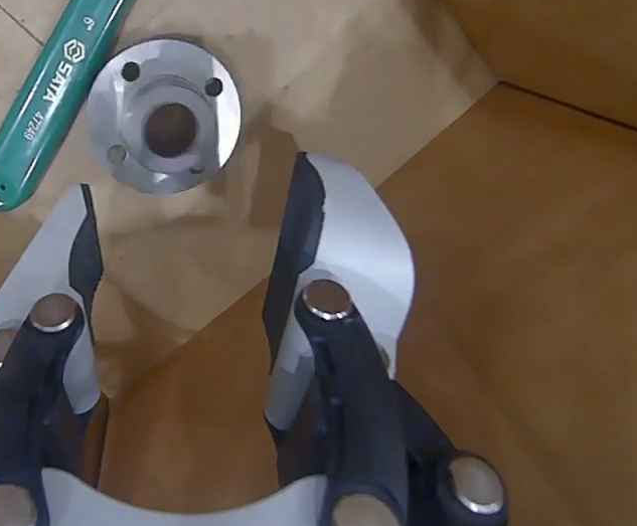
Measured in 3D, the distance from the round metal flange at x=163, y=116 to the adjustable wrench at x=91, y=56 is 0.031 m.
The distance separating the surface at x=155, y=429 and the surface at x=565, y=215 is roughly 0.166 m.
The surface at x=86, y=326 lies at a distance from the surface at x=545, y=251 of about 0.119 m.
Measured from the camera, the closer of the surface at x=545, y=251 and the surface at x=155, y=429 is the surface at x=545, y=251.
The distance between the lens and the adjustable wrench at x=91, y=56 is 0.138 m.
In the real scene, the surface at x=458, y=150 and the surface at x=516, y=213 are separated by 0.040 m, point to point.
The camera sees the surface at x=458, y=150 at a depth of 0.184 m.
